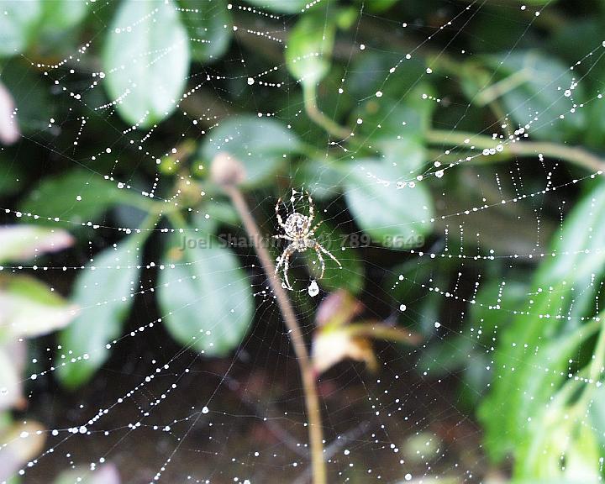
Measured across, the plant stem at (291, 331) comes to 0.004 m.
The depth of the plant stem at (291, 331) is 0.250 m.
